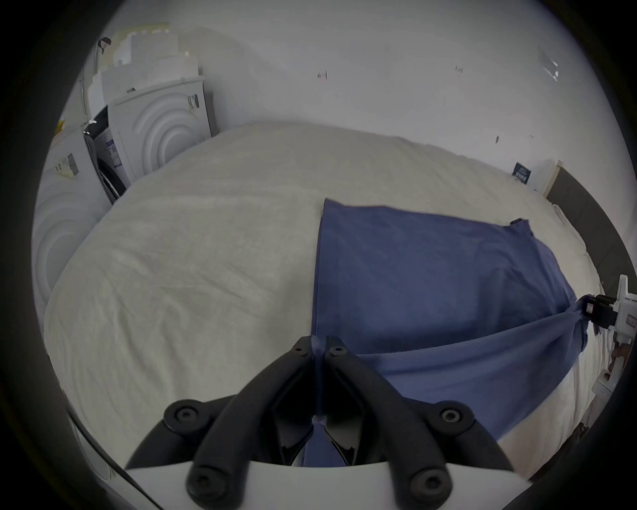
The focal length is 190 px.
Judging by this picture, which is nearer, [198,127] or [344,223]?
[344,223]

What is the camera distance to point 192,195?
296mm

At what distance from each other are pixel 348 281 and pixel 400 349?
85 millimetres

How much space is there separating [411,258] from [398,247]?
0.02 m

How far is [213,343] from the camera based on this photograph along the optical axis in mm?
146

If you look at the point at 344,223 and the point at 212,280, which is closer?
the point at 212,280

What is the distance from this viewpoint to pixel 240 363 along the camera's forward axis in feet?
0.45

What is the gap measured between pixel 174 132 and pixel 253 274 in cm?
85.2

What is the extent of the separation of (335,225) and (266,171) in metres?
0.22

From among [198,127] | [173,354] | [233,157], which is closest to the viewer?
[173,354]

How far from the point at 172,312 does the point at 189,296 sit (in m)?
0.03

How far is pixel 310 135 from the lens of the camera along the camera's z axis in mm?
564

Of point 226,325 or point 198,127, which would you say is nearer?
point 226,325

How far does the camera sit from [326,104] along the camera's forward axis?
72.1 centimetres

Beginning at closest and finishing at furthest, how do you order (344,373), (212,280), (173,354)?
1. (344,373)
2. (173,354)
3. (212,280)

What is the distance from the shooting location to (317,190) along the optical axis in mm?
307

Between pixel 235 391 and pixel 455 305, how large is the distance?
235 mm

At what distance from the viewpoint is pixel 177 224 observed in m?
0.24

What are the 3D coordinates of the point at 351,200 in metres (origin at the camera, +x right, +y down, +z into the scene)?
(0.052, -0.089, 0.291)

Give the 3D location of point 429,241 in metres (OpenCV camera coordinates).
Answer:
(0.152, -0.019, 0.231)

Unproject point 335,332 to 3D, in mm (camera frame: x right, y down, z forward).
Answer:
(15, 67, 157)

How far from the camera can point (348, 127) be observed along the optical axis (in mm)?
790

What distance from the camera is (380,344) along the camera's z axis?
0.492 ft
